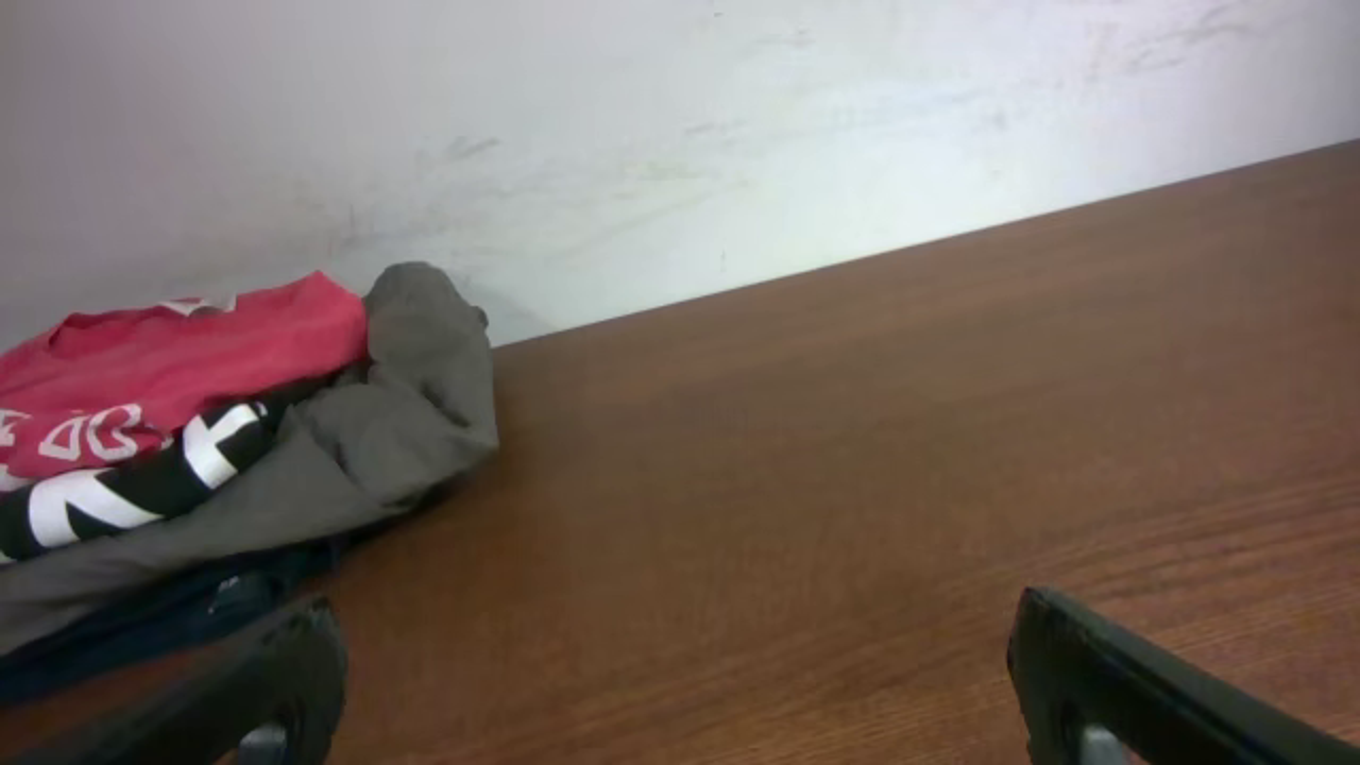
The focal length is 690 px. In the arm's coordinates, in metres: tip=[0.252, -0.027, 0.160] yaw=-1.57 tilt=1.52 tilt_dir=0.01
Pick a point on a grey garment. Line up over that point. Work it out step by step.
Grey garment: pixel (389, 434)
Where the gripper would land: below the picture
Offset right in the picture ≈ -0.184 m
Offset up in the picture ≈ 0.250 m
Picture right, in the arm's axes = (cos(yaw), sin(yaw)) = (cos(-1.57), sin(-1.57)) = (0.001, -1.000)
Picture up, in the arm's axes = (-sin(yaw), cos(yaw)) = (1.000, 0.001)
Move = offset right * picture right + offset up * picture up = -0.184 * (0.001, -1.000) + 0.250 * (1.000, 0.001) = (0.250, 0.184) m
Target = tip + move = (0.252, -0.027) + (0.250, 0.184) = (0.502, 0.157) m
Length of the move = sqrt(0.250^2 + 0.184^2) = 0.310 m
Lined up already (within 0.02 m)? 0.310 >= 0.02, so no
